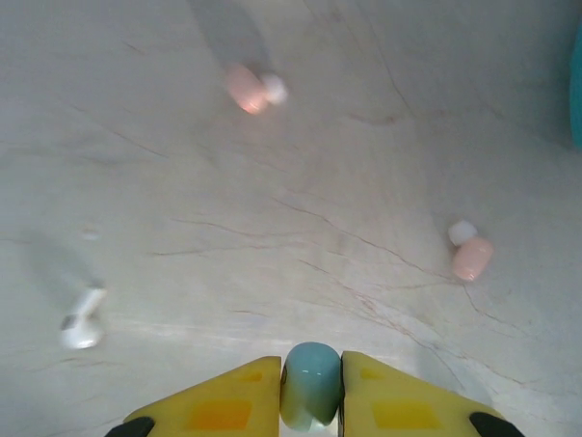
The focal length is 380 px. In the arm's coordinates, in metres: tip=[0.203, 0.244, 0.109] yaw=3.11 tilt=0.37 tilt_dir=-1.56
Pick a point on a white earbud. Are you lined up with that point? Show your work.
White earbud: pixel (82, 325)
Going straight down, the gripper lands at: (309, 375)
Gap right in the picture ~ -0.116 m
Gap up in the picture ~ -0.019 m, ignoring height (the point only appears above the landing spot because of the viewpoint)
Picture right, in the arm's axes = (cos(yaw), sin(yaw)) = (cos(3.11), sin(3.11)) = (-1.000, 0.032)
Picture up, in the arm's axes = (-sin(yaw), cos(yaw)) = (-0.032, -1.000)
Move = gap right * picture right + gap up * picture up = -0.116 * (-1.000, 0.032) + (-0.019) * (-0.032, -1.000) = (0.117, 0.015) m
New position = tip + move = (0.203, 0.244) + (0.117, 0.015) = (0.320, 0.259) m
Distance to move = sqrt(0.117**2 + 0.015**2) = 0.118 m
Lined up (within 0.02 m)? 0.118 >= 0.02, so no
